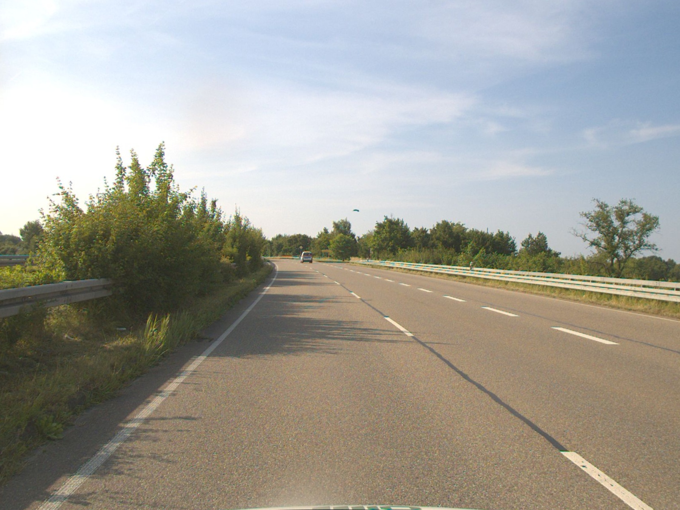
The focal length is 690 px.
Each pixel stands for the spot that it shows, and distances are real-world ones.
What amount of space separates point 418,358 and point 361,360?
911 millimetres

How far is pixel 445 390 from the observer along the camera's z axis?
26.6 feet

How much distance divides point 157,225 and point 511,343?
7.23 meters

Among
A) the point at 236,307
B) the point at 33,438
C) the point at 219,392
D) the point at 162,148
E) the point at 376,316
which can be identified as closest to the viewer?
the point at 33,438

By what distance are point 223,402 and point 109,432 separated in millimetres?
1483

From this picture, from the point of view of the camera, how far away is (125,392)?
7621mm

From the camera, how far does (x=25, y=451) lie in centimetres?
506

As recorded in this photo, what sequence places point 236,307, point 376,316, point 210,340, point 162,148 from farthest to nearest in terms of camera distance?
point 236,307 > point 376,316 > point 162,148 > point 210,340

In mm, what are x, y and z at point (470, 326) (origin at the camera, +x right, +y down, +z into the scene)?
(3016, 1579, 15958)

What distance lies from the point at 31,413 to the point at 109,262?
5.99 m

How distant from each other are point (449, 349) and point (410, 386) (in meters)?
3.53

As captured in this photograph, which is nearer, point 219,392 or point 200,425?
point 200,425

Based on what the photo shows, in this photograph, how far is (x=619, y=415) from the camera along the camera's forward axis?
700cm

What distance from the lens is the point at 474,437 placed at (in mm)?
5922

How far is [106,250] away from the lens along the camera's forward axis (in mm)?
11294

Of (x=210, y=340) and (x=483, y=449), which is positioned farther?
(x=210, y=340)

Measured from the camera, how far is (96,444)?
561 cm

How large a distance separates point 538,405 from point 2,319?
589cm

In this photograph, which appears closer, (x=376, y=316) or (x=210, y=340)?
(x=210, y=340)

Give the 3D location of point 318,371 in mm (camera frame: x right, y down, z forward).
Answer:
(-291, 1505, 9293)

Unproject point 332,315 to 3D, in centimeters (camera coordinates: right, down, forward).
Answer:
(-18, 151, 1786)

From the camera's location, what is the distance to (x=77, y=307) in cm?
1147

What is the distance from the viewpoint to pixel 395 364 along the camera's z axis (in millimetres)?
10029
